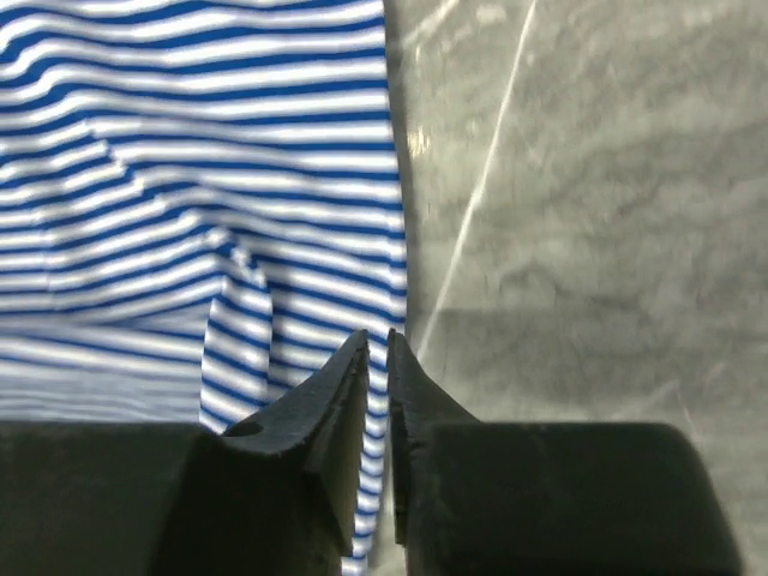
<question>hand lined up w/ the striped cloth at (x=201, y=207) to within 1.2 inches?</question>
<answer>no</answer>
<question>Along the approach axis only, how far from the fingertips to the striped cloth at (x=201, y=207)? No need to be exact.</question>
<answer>2 inches more.</answer>
